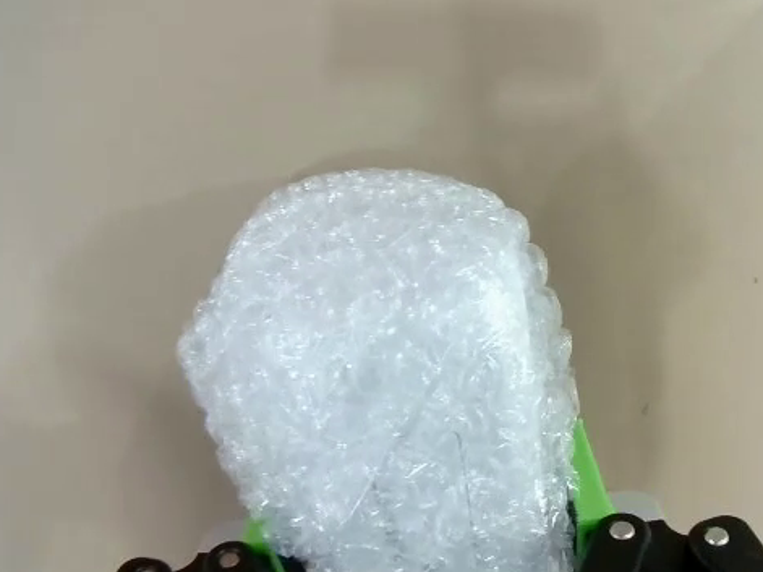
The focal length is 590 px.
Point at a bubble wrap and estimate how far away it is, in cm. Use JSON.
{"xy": [376, 344], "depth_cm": 9.8}
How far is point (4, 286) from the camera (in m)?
0.16
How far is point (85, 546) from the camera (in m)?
0.19
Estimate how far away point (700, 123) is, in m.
0.17
